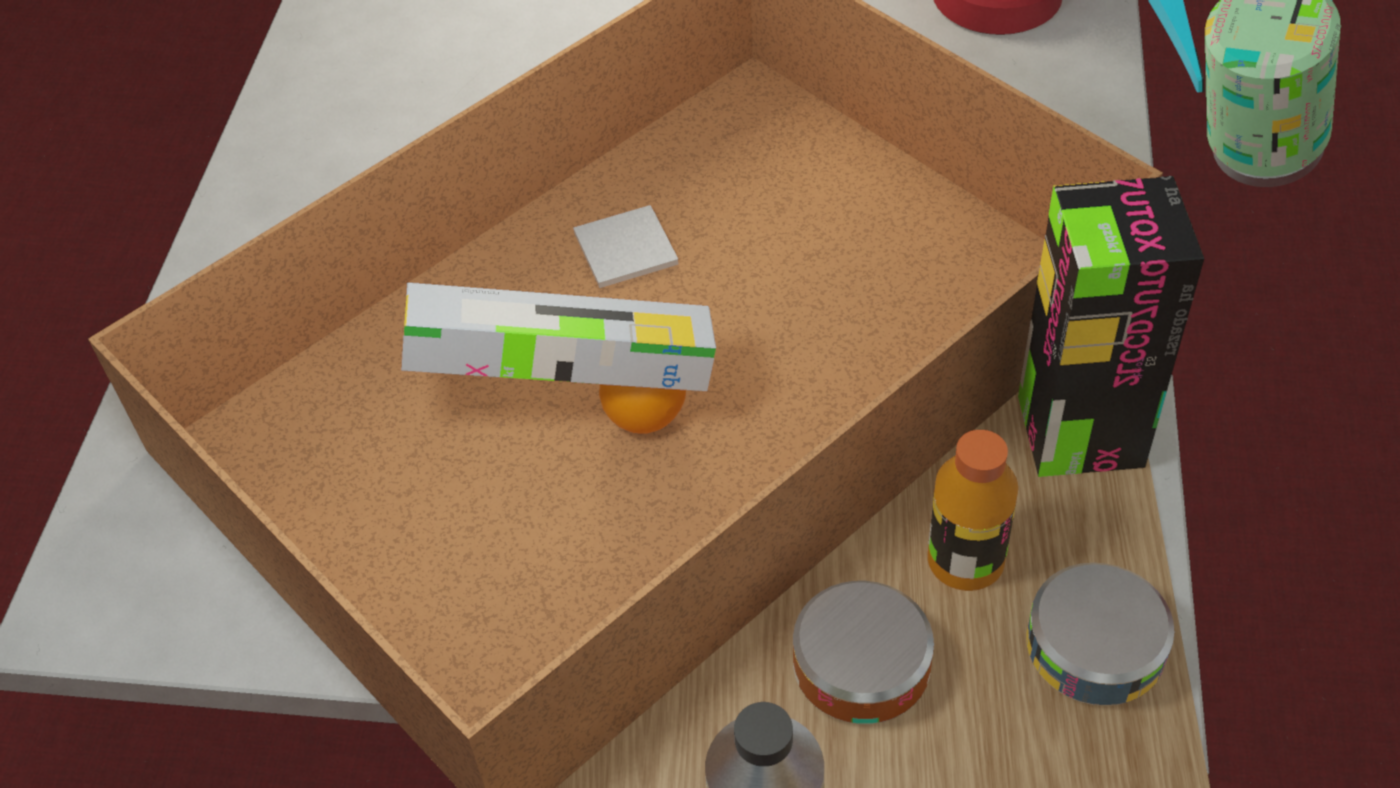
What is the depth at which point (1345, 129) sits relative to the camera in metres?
2.186

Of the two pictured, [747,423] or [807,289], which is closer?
[747,423]

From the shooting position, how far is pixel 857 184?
1260 millimetres

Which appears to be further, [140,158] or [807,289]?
[140,158]

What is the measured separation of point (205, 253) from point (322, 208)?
0.190 metres

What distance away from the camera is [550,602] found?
1028 millimetres

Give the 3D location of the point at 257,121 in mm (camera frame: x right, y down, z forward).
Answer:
(-374, -230, 1349)

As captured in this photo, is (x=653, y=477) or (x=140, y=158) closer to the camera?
(x=653, y=477)

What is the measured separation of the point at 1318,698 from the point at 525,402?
3.176ft

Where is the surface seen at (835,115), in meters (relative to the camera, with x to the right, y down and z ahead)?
(0.111, -0.229, 1.313)

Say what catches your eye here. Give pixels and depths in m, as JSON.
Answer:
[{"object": "can", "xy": [1099, 633], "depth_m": 0.958}]

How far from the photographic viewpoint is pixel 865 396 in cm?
112.3

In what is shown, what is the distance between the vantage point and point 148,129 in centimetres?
230.3

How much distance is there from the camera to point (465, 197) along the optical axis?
120.7 centimetres

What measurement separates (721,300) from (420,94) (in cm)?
35.9

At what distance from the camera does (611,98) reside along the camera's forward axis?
1.263m

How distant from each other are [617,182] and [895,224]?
0.224m

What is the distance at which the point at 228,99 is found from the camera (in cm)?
233.7
